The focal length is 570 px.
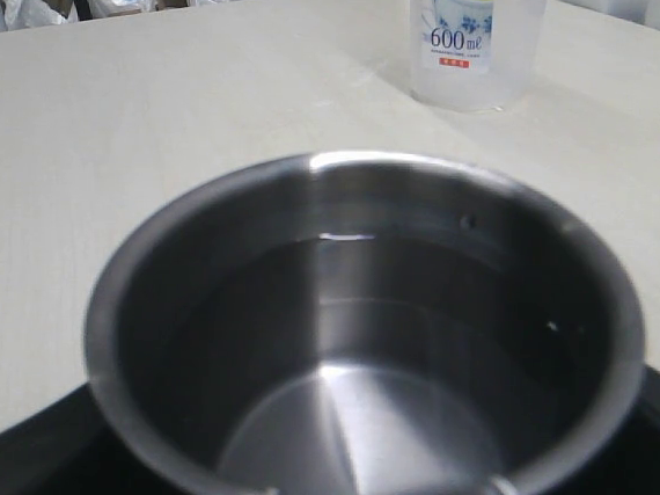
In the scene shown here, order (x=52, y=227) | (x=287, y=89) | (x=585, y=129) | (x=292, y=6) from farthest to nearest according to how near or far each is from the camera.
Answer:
1. (x=292, y=6)
2. (x=287, y=89)
3. (x=585, y=129)
4. (x=52, y=227)

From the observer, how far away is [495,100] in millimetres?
329

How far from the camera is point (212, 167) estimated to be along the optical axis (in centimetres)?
28.7

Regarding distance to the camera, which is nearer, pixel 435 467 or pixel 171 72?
pixel 435 467

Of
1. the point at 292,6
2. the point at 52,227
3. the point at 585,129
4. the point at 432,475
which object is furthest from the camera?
the point at 292,6

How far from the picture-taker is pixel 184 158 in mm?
296

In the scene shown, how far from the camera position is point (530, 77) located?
371 millimetres

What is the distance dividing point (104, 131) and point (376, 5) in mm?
308

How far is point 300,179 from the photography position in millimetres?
120

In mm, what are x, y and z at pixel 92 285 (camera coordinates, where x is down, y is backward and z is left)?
(14, -217, 89)

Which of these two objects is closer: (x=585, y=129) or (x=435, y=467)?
(x=435, y=467)

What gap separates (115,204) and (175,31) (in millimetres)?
267

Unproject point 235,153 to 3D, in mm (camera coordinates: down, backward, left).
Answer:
(-49, -298, 50)

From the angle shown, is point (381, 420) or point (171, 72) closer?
point (381, 420)

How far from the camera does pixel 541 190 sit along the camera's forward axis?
260mm

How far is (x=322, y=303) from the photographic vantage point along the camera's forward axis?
0.446 ft

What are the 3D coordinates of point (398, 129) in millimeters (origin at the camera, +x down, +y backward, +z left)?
(-66, -316, -39)

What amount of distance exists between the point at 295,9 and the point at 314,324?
1.480ft

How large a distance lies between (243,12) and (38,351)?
16.20 inches

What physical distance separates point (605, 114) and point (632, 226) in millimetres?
113

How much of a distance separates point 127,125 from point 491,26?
210 mm

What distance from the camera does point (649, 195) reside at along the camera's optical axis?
9.97 inches

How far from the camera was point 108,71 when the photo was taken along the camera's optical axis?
403 millimetres
